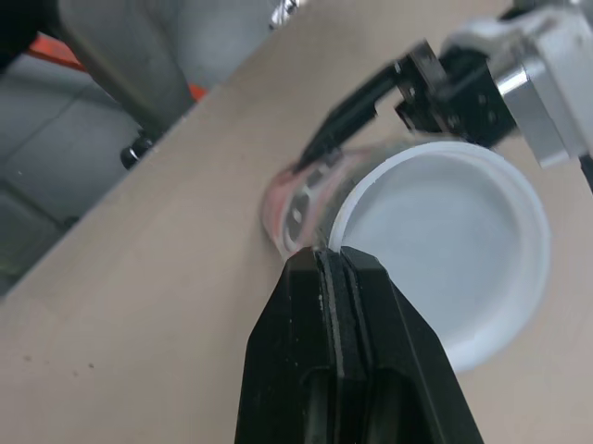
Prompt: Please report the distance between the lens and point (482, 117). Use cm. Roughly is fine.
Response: 15

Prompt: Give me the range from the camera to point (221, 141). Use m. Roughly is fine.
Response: 0.24

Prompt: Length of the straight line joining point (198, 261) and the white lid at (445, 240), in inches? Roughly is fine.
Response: 6

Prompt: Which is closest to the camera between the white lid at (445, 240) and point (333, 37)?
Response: white lid at (445, 240)

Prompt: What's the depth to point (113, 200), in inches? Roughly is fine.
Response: 8

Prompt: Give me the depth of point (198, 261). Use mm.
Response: 227

